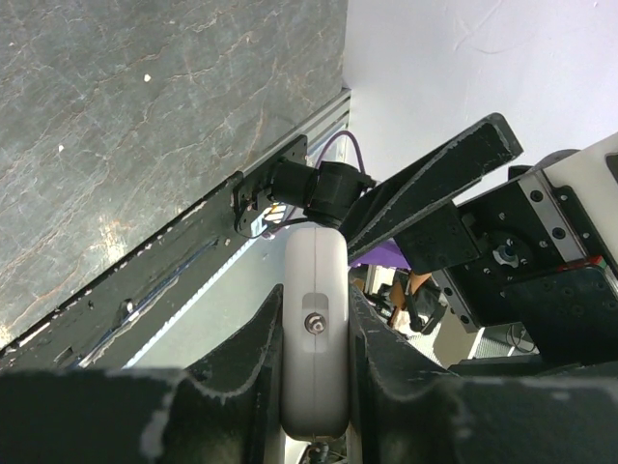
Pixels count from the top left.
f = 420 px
**farther from camera: the spot at pixel (59, 68) or the spot at pixel (166, 249)?**
the spot at pixel (166, 249)

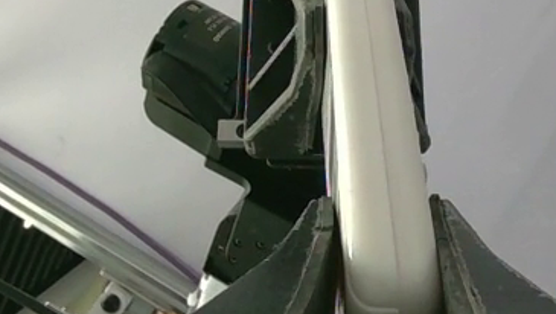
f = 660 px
**farther from camera: the spot at pixel (479, 28) or the spot at pixel (364, 273)?**
the spot at pixel (479, 28)

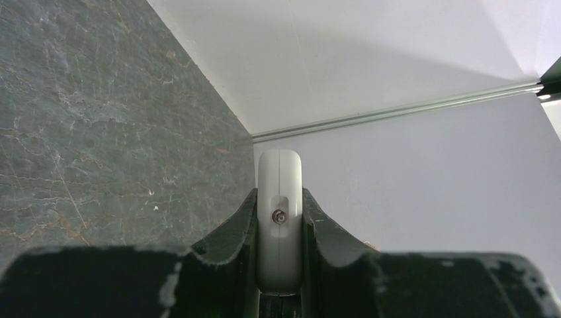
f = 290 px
**farther from camera: the spot at pixel (208, 46) or the spot at pixel (160, 293)?**
the spot at pixel (208, 46)

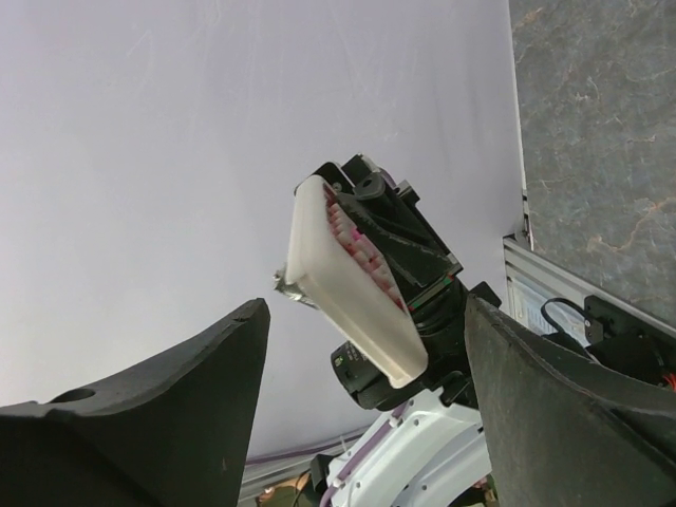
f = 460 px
**farther from camera: the spot at pixel (489, 56) or the spot at pixel (583, 248)?**
the spot at pixel (489, 56)

